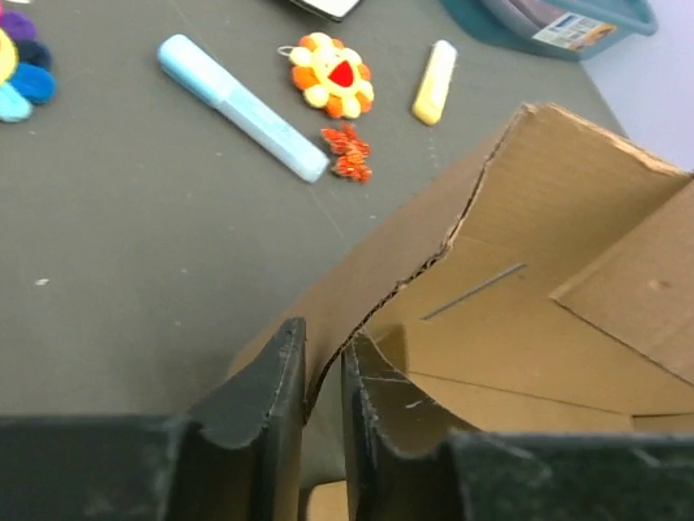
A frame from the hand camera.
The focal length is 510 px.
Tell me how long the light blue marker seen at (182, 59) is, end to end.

118mm

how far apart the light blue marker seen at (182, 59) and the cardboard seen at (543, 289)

230mm

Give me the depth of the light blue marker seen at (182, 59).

291mm

